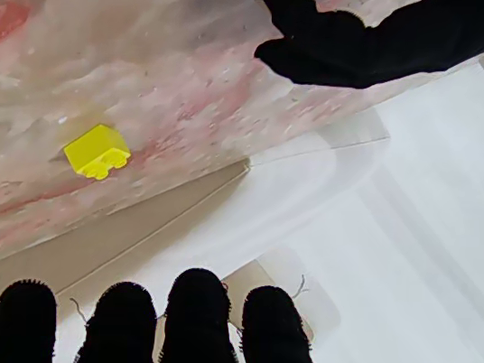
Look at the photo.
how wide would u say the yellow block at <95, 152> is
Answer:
3.8 cm.
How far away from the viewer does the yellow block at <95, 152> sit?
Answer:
32.0 cm.
